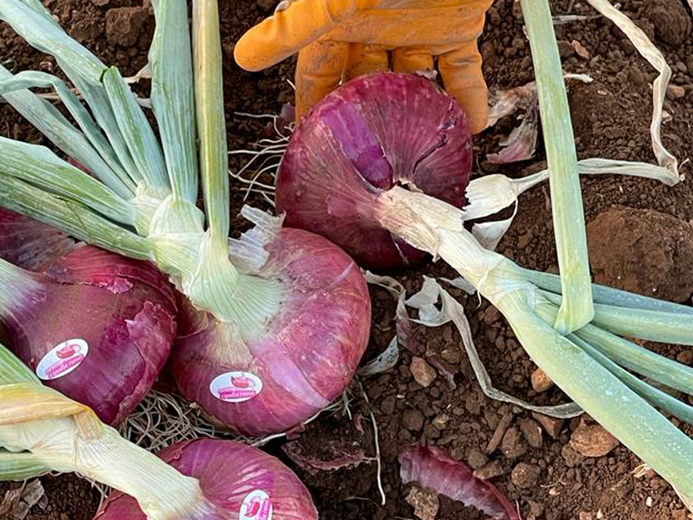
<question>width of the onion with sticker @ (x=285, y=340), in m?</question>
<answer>approx. 0.100 metres</answer>
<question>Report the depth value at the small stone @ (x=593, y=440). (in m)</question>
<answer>approx. 0.709 metres</answer>
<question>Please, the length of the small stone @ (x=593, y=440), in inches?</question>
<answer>approx. 0.9 inches</answer>
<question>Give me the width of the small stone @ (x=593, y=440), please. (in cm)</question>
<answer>approx. 1.6 centimetres</answer>
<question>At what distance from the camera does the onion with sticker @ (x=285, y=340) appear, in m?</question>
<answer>approx. 0.677 metres</answer>
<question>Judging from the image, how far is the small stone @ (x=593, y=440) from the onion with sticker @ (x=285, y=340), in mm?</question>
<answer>approx. 164 millimetres</answer>
